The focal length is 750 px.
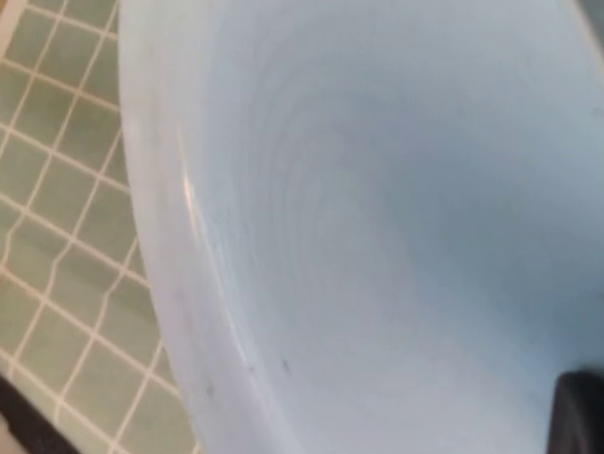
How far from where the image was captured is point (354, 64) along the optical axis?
0.160 m

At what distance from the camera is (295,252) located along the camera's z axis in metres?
0.208

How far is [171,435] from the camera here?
1.288 feet

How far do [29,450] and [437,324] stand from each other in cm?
35.1

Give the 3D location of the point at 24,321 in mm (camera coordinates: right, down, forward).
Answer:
(-166, 57, 465)

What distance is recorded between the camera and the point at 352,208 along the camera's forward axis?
18.2 centimetres

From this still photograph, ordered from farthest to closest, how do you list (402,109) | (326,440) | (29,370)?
(29,370), (326,440), (402,109)

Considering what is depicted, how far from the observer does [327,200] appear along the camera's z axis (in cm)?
18.9

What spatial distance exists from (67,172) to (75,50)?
0.259 feet

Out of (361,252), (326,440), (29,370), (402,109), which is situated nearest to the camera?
(402,109)

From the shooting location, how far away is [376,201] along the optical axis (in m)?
0.173

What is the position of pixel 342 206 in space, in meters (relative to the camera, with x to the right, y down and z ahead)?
(0.010, -0.005, 0.185)

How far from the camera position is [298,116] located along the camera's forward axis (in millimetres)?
186

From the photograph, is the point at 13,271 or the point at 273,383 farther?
the point at 13,271

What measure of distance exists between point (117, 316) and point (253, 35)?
0.274 m

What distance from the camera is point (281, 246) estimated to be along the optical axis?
21.3 cm

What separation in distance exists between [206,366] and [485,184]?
0.425 ft

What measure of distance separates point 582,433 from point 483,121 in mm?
59

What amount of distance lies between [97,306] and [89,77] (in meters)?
0.143

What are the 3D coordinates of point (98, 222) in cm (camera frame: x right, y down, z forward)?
(-11.8, -0.3, 44.7)

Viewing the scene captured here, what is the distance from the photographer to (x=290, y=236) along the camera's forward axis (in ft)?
0.682

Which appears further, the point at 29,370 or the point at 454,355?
the point at 29,370

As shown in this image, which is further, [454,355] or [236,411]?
[236,411]
